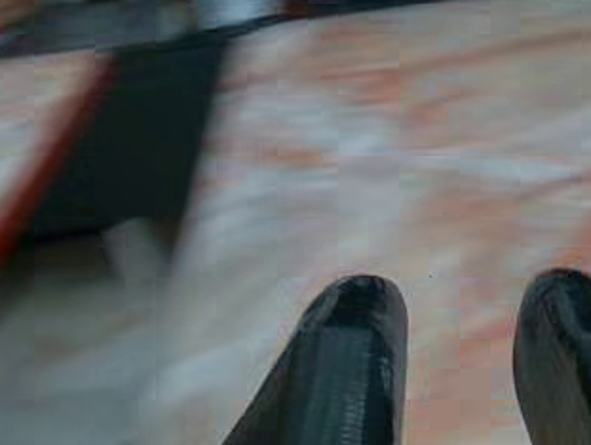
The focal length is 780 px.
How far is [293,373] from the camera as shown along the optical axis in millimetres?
73

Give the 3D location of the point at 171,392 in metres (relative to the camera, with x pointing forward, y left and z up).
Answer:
(0.390, 0.060, -0.085)

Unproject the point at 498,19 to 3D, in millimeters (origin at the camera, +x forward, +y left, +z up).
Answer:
(842, -227, 227)

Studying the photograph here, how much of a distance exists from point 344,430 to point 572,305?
3.2cm

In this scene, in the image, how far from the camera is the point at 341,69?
0.796m

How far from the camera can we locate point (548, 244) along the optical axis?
0.427 meters

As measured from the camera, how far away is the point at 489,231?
0.450 metres

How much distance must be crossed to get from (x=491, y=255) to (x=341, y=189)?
0.439 feet

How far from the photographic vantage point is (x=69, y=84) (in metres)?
0.885

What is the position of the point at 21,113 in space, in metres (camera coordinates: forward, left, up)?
(0.843, 0.279, 0.112)

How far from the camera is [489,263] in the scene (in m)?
0.423

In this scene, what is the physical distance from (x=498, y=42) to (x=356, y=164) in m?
0.327

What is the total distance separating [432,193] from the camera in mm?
499

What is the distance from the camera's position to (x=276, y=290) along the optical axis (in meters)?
0.447

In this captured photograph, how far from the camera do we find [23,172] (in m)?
0.673
